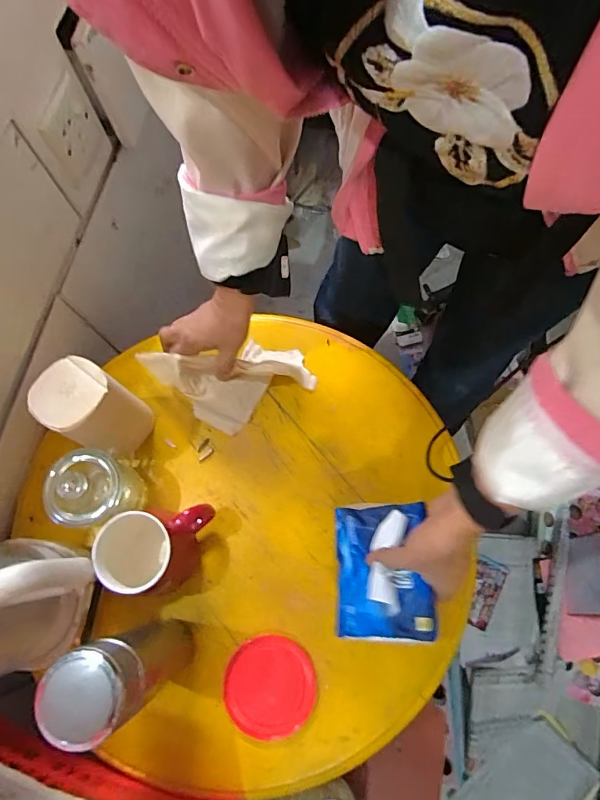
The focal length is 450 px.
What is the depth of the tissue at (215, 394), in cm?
58.2
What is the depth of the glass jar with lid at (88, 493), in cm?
52.2
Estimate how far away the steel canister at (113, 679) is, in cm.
42.7
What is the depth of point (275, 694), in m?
0.499
